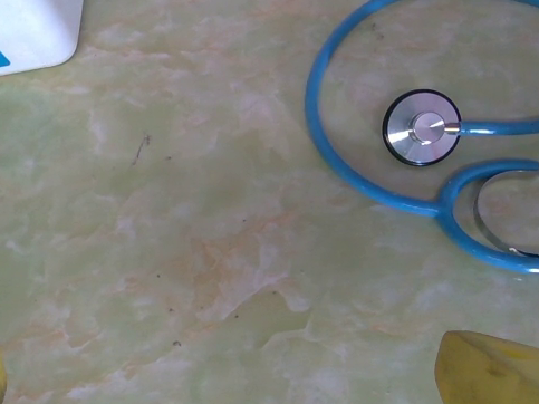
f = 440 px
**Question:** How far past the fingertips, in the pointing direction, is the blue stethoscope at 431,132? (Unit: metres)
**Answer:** 0.174 metres

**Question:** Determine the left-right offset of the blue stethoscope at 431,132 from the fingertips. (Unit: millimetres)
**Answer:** 127 millimetres to the right

